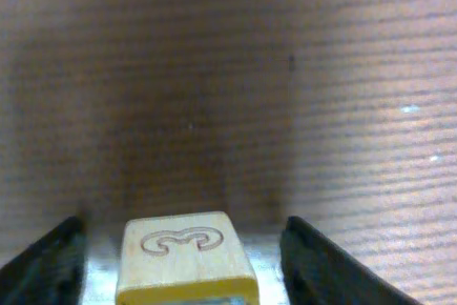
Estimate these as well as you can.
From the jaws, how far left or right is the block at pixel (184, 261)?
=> right: 0.2 cm
